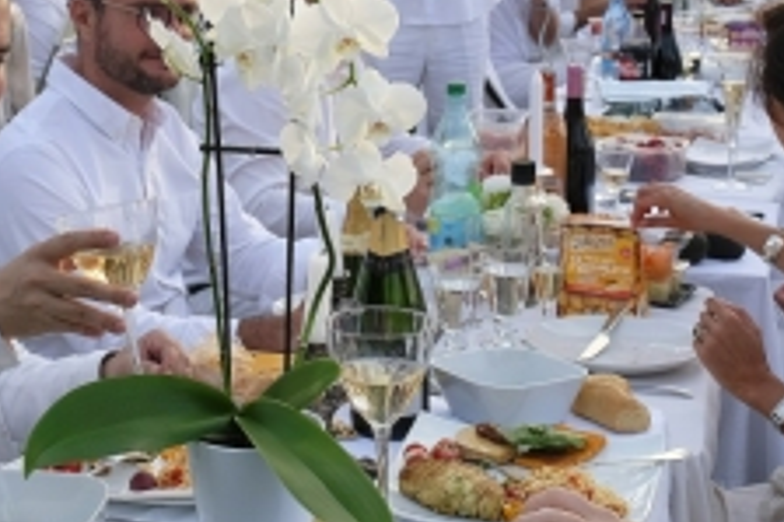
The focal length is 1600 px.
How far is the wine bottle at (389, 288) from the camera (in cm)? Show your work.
Endpoints: (372, 214), (424, 407)
Real size: about 32.2 cm
Size in the image = sqrt((424 - 372)^2 + (407 - 214)^2) = 200 px
Depth = focal length * real size / size in the image = 1600 * 32.2 / 200 = 257.6 cm
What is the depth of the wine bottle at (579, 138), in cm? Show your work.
Endpoints: (579, 63), (579, 214)
Real size: about 34.3 cm
Size in the image = 214 - 63 = 151 px
Depth = focal length * real size / size in the image = 1600 * 34.3 / 151 = 363.4 cm
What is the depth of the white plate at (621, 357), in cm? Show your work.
Endpoints: (527, 343), (690, 343)
Real size: about 27.6 cm
Size in the image = 690 - 527 = 163 px
Depth = focal length * real size / size in the image = 1600 * 27.6 / 163 = 270.9 cm
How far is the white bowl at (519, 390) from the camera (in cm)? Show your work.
Endpoints: (433, 372), (587, 373)
Real size: about 22.2 cm
Size in the image = sqrt((587 - 433)^2 + (373 - 372)^2) = 154 px
Depth = focal length * real size / size in the image = 1600 * 22.2 / 154 = 230.6 cm
